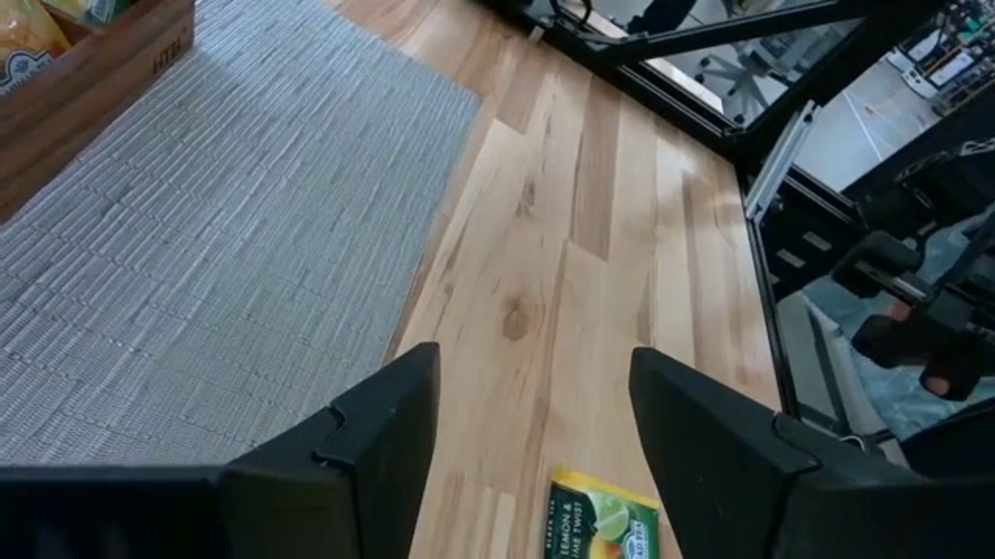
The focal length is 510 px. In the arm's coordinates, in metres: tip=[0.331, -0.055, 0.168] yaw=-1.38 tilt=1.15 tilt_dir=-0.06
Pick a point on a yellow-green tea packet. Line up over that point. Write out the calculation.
Yellow-green tea packet: pixel (602, 520)
Where the gripper would land: (342, 555)
Gap right in the picture ~ 0.142 m
Gap up in the picture ~ 0.034 m
Picture right, in the arm's axes = (cos(yaw), sin(yaw)) = (cos(-1.38), sin(-1.38)) = (0.190, -0.982)
Picture up, in the arm's axes = (-sin(yaw), cos(yaw)) = (0.982, 0.190)
Move = gap right * picture right + gap up * picture up = 0.142 * (0.190, -0.982) + 0.034 * (0.982, 0.190) = (0.060, -0.133) m
Target = tip + move = (0.331, -0.055) + (0.060, -0.133) = (0.391, -0.188) m
Distance to move = sqrt(0.060**2 + (-0.133)**2) = 0.146 m
Lined up to begin with (within 0.02 m)? 0.146 >= 0.02, so no
